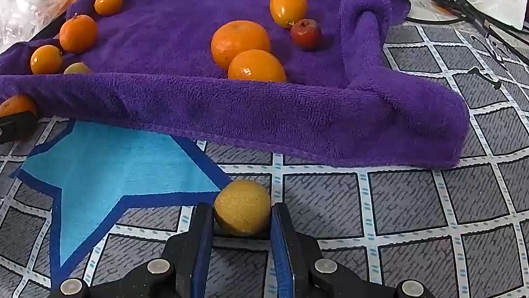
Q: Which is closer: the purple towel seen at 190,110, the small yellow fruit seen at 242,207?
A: small yellow fruit
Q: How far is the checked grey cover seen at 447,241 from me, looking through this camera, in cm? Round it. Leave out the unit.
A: 10
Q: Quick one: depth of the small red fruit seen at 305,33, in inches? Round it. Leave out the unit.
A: 7
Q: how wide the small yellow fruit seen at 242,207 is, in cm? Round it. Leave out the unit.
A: 2
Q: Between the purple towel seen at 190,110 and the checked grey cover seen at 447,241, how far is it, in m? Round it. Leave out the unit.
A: 0.14
